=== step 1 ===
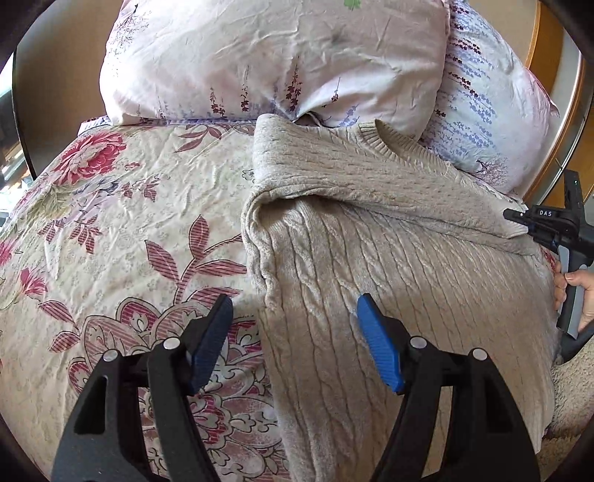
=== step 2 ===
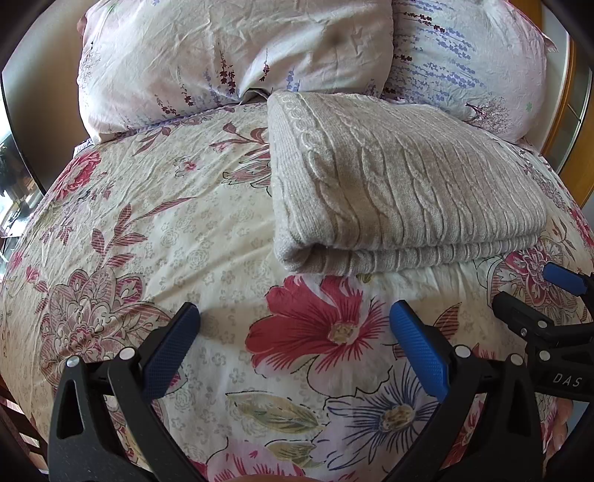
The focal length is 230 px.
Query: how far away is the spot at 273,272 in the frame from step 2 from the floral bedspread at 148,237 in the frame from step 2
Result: About 95 millimeters.
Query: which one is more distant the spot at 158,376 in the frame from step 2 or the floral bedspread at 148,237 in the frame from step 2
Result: The floral bedspread at 148,237 in the frame from step 2.
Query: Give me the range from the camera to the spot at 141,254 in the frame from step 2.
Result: About 129 millimeters.
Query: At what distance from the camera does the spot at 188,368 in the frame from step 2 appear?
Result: About 90 millimeters.
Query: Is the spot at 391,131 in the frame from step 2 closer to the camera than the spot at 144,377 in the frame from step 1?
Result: No.
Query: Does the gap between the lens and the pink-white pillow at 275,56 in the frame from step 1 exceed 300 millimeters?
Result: No.
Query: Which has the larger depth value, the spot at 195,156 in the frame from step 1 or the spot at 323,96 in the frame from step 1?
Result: The spot at 323,96 in the frame from step 1.
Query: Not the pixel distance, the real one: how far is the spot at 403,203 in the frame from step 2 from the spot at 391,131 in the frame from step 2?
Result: About 54 millimeters.
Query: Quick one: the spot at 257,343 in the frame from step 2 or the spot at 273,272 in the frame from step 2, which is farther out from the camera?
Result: The spot at 273,272 in the frame from step 2.
